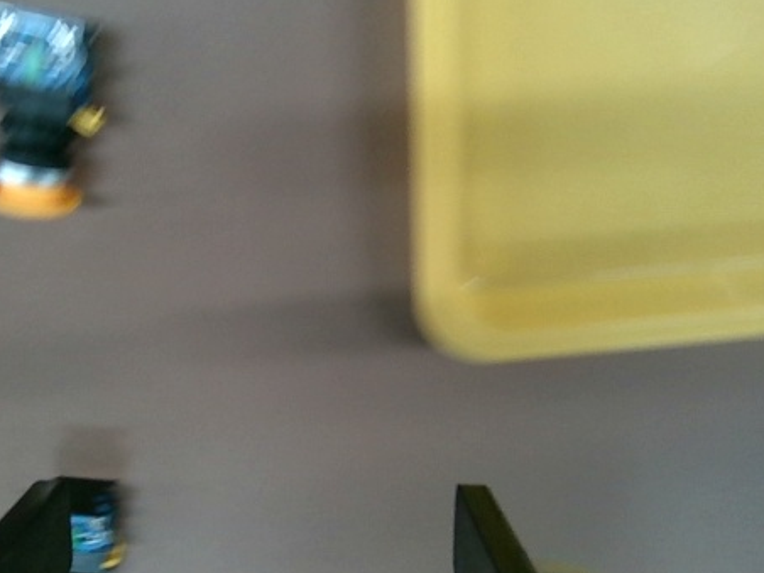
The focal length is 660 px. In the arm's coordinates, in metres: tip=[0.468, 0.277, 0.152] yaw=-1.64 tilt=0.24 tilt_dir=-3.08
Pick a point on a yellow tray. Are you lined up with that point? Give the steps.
Yellow tray: at (631, 19)
Going straight down, the gripper lands at: (275, 273)
Error right in the picture ≈ 0.153 m
Error up in the picture ≈ 0.113 m
Picture right, in the arm's axes = (cos(yaw), sin(yaw)) = (cos(-1.64), sin(-1.64)) = (-0.069, -0.998)
Picture up, in the arm's axes = (-sin(yaw), cos(yaw)) = (0.998, -0.069)
Move = error right * picture right + error up * picture up = 0.153 * (-0.069, -0.998) + 0.113 * (0.998, -0.069) = (0.102, -0.160) m
Goal = tip + move = (0.468, 0.277) + (0.102, -0.160) = (0.570, 0.117) m
Distance to move = sqrt(0.102^2 + (-0.160)^2) = 0.190 m
Lined up (within 0.02 m)? 0.190 >= 0.02, so no
